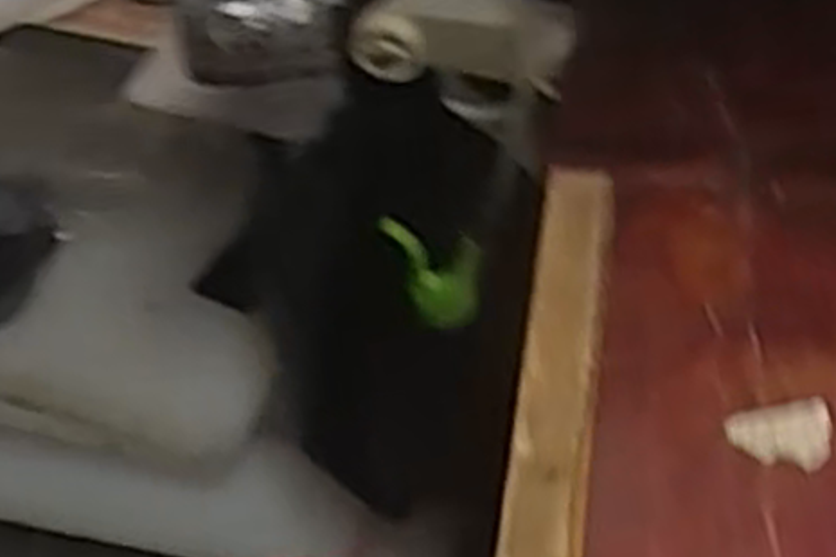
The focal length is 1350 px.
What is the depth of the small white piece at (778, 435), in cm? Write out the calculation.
Edges: (722, 428), (834, 428)
Actual size: about 4.7 cm
Size in the image = 834 - 722 = 112 px
Distance = focal length * actual size / size in the image = 1350 * 4.7 / 112 = 56.7 cm
